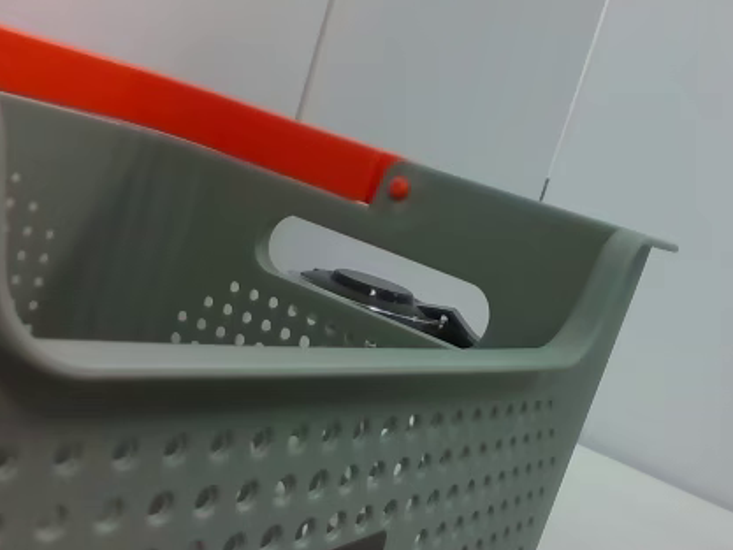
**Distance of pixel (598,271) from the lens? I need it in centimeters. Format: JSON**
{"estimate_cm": 29.1}

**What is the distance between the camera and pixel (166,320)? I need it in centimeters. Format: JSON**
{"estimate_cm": 46.6}

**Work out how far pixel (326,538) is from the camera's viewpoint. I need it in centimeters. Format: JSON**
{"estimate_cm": 21.5}

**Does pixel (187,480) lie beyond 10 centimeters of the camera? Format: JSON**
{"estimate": true}

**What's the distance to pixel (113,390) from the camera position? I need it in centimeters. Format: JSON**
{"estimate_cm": 15.6}

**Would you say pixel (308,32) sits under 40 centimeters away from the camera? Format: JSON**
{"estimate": false}

